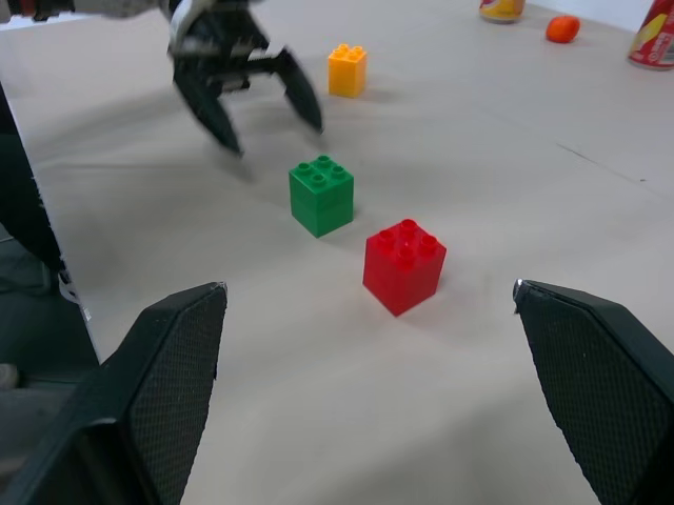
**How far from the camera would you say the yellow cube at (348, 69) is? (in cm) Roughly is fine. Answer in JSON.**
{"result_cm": 40}

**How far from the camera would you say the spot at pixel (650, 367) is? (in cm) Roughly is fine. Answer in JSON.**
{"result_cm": 6}

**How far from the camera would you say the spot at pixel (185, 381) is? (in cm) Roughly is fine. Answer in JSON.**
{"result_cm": 7}

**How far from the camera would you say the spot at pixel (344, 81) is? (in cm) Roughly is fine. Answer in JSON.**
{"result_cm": 41}

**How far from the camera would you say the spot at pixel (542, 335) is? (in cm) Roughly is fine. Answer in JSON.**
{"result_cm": 9}

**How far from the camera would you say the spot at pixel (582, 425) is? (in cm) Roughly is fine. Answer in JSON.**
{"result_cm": 7}

